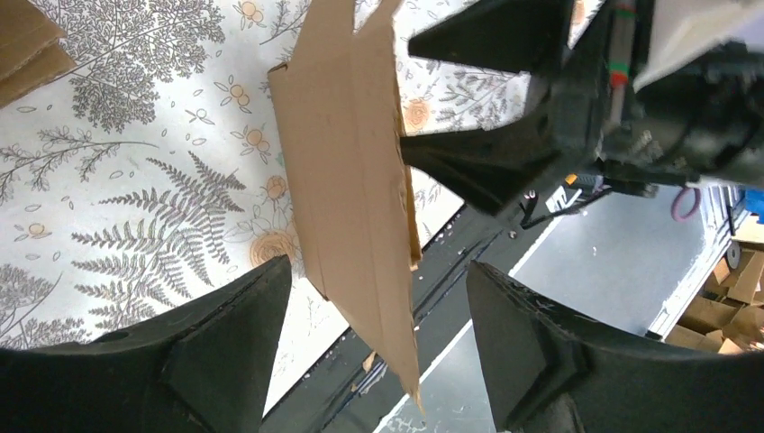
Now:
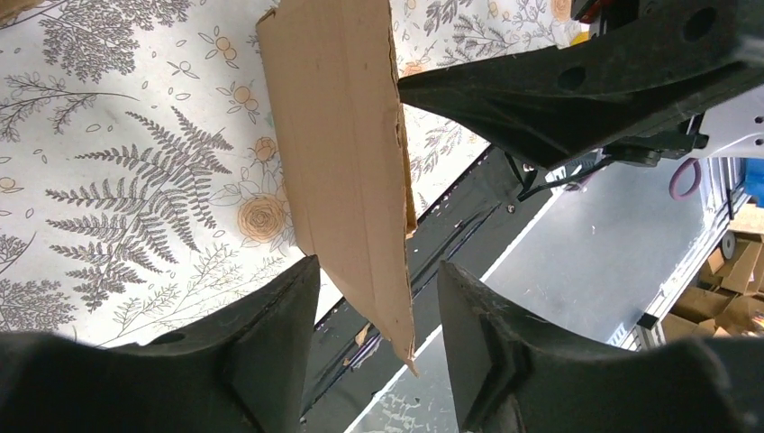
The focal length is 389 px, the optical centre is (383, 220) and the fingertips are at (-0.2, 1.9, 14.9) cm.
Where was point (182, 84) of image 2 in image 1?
[198, 130]
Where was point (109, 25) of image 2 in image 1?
[132, 80]
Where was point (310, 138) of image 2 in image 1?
[321, 184]
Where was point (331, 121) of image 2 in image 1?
[343, 175]
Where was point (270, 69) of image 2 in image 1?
[282, 114]
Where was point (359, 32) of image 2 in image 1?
[370, 103]
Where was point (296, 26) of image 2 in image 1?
[308, 82]
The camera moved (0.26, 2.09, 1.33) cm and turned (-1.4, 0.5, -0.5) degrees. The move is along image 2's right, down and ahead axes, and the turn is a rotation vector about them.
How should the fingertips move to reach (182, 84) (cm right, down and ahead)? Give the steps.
Same point in image 1: (198, 130)
Lens distortion: small
With the camera's turn undone = (198, 130) rotated by (1.4, -0.5, 0.5) degrees = (194, 118)
Disparity in y = 118 − 84 = 34 px
Pixels from centre = 118 − 220 = -102 px
Depth = (focal length × move down − pixels from centre × move ahead) / disparity = (389 × 2.09 − (-102) × 1.33) / 34 = (813.01 − (-135.66)) / 34 = 948.67 / 34 = 27.9 cm
Right of the camera ≈ -14.6 cm
Down from the camera ≈ -9.9 cm
Offset = (right, down, depth) − fingertips = (-14.6, -9.9, 27.9) − (-0.2, 1.9, 14.9) = (-14.4, -11.8, 13.0) cm
Would closing now pinch that exact spot? no
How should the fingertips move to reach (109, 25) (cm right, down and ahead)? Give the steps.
Same point in image 1: (132, 80)
Lens distortion: small
With the camera's turn undone = (132, 80) rotated by (1.4, -0.5, 0.5) degrees = (126, 66)
Disparity in y = 66 − 25 = 41 px
Pixels from centre = 66 − 220 = -154 px
Depth = (focal length × move down − pixels from centre × move ahead) / disparity = (389 × 2.09 − (-154) × 1.33) / 41 = (813.01 − (-204.82)) / 41 = 1017.83 / 41 = 24.8 cm
Right of the camera ≈ -17.7 cm
Down from the camera ≈ -12.6 cm
Offset = (right, down, depth) − fingertips = (-17.7, -12.6, 24.8) − (-0.2, 1.9, 14.9) = (-17.5, -14.5, 9.9) cm
Would closing now pinch that exact spot? no
